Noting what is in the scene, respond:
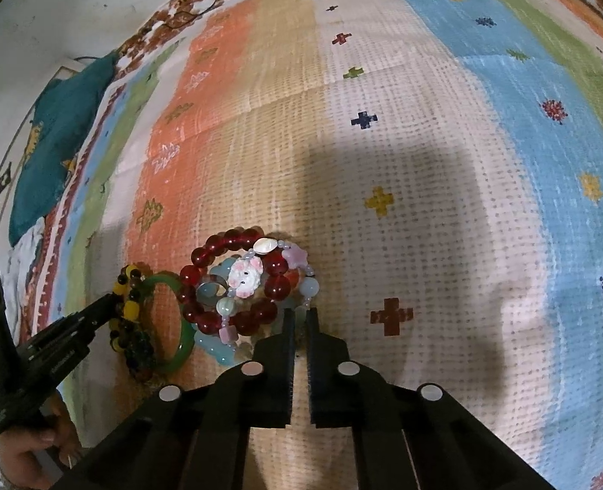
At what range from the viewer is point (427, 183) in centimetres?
12.1

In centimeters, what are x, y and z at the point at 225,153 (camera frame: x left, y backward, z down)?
(5.9, -19.1, -7.1)

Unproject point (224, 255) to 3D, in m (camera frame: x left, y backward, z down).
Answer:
(0.048, -0.159, 0.007)

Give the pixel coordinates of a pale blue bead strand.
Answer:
(215, 346)

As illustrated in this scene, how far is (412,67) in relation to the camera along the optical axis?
14.6 centimetres

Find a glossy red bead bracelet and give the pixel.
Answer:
(219,284)

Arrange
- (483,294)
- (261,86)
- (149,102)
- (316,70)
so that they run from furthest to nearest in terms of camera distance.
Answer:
(149,102)
(261,86)
(316,70)
(483,294)

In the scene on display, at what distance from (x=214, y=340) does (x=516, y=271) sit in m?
0.165

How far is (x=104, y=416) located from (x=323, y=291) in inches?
10.10

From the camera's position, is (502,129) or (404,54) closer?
(502,129)

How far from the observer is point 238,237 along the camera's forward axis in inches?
6.02

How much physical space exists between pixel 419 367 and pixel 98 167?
0.495m

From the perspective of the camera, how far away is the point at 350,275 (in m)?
0.126

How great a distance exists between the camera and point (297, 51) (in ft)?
0.679

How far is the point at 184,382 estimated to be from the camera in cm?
14.5

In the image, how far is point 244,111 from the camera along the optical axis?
0.201m

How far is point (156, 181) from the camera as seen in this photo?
8.82 inches

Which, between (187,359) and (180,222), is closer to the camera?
(187,359)

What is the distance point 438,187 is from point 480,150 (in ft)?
0.120
